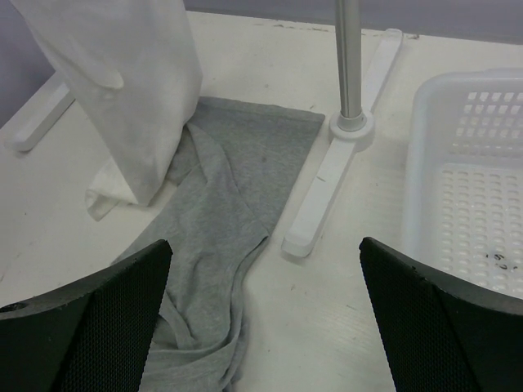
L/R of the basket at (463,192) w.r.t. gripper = right
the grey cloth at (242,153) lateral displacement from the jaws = left by 0.035 meters
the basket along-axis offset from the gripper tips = 0.152 meters
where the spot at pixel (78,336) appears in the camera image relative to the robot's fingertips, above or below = below
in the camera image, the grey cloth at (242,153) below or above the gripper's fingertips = above
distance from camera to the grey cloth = 0.449 meters
